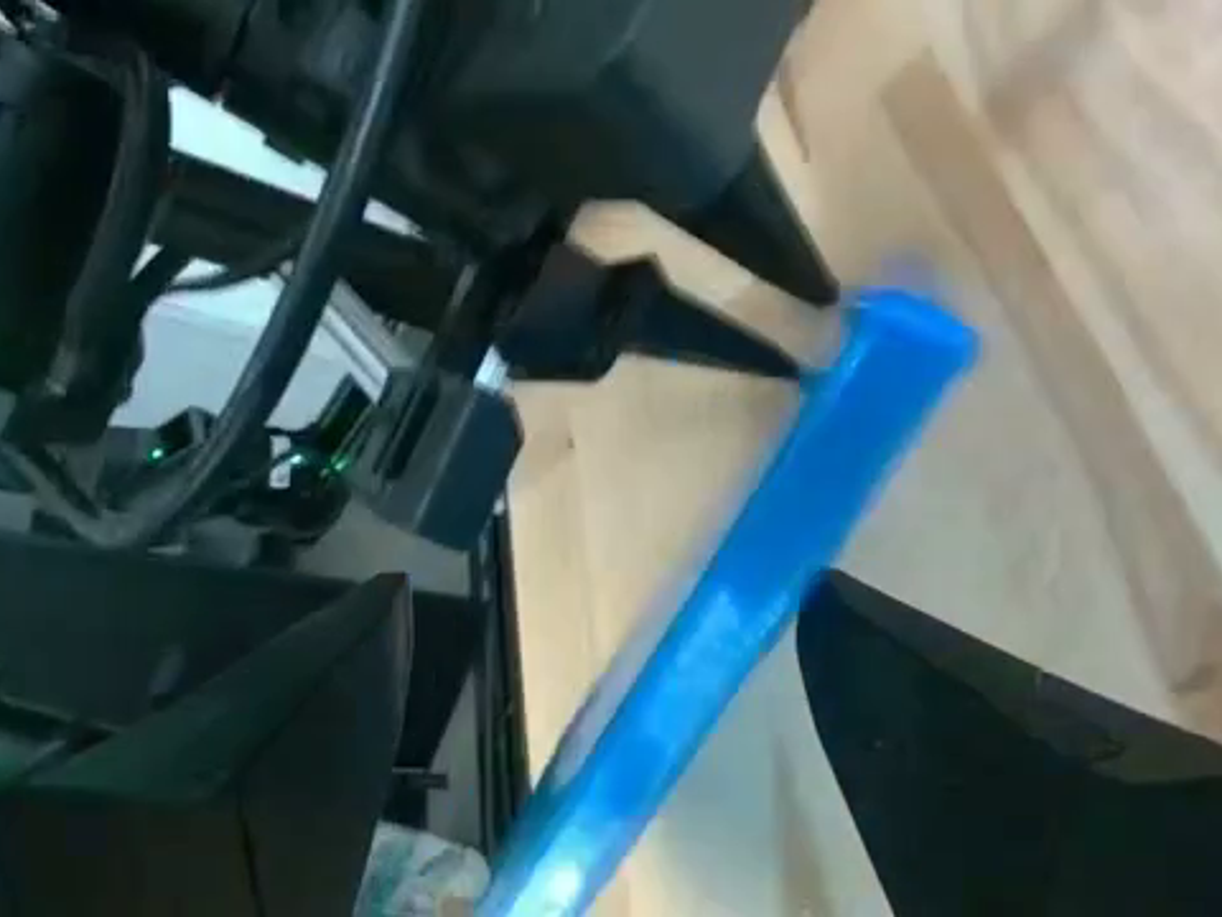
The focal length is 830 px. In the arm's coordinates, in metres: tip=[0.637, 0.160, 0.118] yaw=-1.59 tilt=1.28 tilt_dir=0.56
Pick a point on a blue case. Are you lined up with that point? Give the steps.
Blue case: pixel (846, 411)
Going straight down, the gripper lands at: (1083, 708)
Offset right in the image: about 0.004 m
Offset up in the image: about 0.046 m
Image right, in the arm's axes = (cos(yaw), sin(yaw)) = (cos(-1.59), sin(-1.59)) = (-0.019, -1.000)
Image up, in the arm's axes = (-sin(yaw), cos(yaw)) = (1.000, -0.019)
Move = offset right * image right + offset up * image up = 0.004 * (-0.019, -1.000) + 0.046 * (1.000, -0.019) = (0.046, -0.005) m
New position = tip + move = (0.637, 0.160) + (0.046, -0.005) = (0.683, 0.155) m
Length of the move = sqrt(0.046^2 + (-0.005)^2) = 0.046 m
Lined up (within 0.02 m)? 0.046 >= 0.02, so no
